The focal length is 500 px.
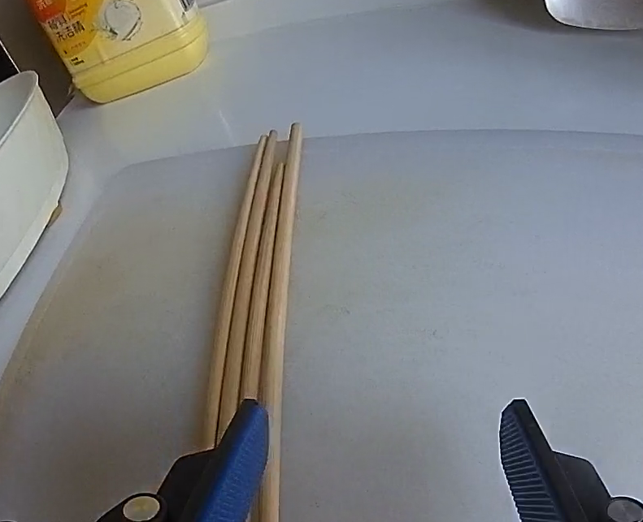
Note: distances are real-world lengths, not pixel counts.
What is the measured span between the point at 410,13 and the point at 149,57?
21.9 cm

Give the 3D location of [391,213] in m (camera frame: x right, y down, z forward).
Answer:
(0.029, -0.020, 0.208)

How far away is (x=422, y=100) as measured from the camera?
0.901ft

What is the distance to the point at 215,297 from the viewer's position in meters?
0.209

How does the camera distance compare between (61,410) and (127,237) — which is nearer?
(61,410)

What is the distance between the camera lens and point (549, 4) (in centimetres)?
28.2

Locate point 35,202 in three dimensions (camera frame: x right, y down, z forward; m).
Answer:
(-0.193, -0.042, 0.296)

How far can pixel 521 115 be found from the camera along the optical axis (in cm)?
24.2

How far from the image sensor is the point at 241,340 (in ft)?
0.597

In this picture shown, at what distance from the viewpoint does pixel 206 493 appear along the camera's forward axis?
3.22 inches

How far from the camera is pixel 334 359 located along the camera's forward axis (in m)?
0.171

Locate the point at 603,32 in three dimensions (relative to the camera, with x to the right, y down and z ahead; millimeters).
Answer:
(189, -165, 282)

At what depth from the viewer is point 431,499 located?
13.1 cm

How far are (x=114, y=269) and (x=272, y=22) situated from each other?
0.286m

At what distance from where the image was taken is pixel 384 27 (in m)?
0.357

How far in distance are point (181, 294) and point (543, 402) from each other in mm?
154

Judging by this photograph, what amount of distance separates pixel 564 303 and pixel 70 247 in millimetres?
265

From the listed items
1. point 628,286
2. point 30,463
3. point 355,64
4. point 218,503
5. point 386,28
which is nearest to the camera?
point 218,503

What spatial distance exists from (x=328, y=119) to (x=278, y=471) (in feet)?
0.673

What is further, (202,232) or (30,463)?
(202,232)

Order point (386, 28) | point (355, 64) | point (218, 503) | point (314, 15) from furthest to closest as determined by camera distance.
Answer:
point (314, 15) > point (386, 28) > point (355, 64) > point (218, 503)

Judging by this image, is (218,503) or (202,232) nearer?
(218,503)
